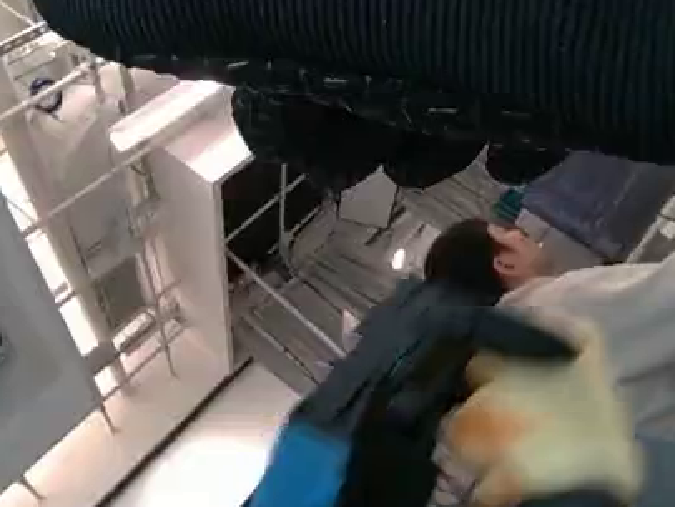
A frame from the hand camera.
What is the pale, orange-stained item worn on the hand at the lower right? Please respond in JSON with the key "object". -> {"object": "work glove"}
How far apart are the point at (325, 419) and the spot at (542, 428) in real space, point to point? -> Around 2.6 inches.
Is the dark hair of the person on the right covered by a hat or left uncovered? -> Left uncovered.
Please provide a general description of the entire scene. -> The photo shows a tilted indoor view with white panels, metal rails and a floor marked with lines. A dark-haired person in a light-coloured top is at the right, and a blurred gloved hand is in front beside a dark and blue object. A black ribbed surface extends across the top of the view.
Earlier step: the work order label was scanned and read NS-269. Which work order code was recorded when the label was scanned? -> The recorded work order code was NS-269.
